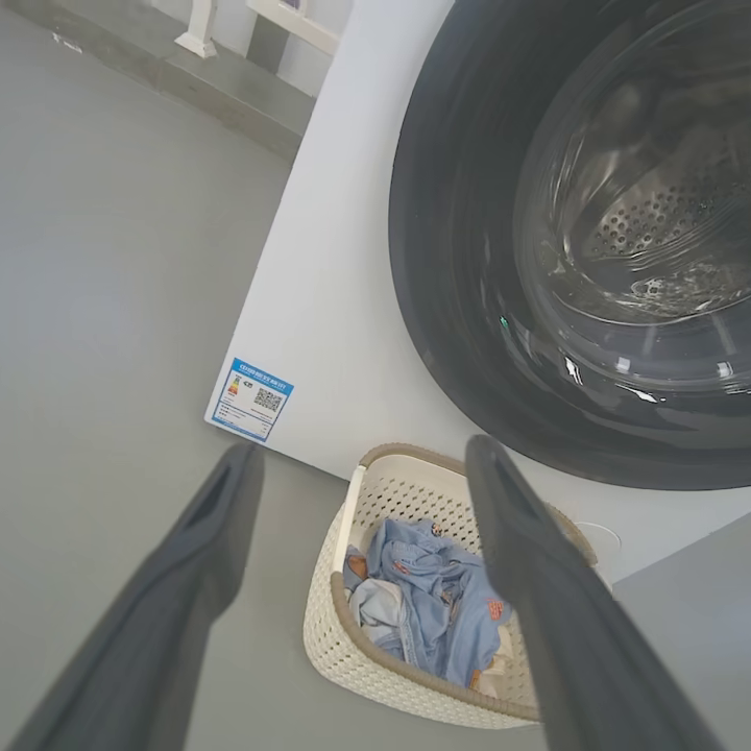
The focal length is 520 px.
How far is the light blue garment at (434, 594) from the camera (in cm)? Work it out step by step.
Real size ≈ 16.1 cm
Edge pixels: (390, 520), (478, 669)
Size in the image = √((478 - 390)² + (669 - 520)²) = 173 px
Distance from the camera = focal length × real size / size in the image = 520 × 16.1 / 173 = 48.4 cm
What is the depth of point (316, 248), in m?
0.406
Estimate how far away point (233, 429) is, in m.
0.548
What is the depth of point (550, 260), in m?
0.424
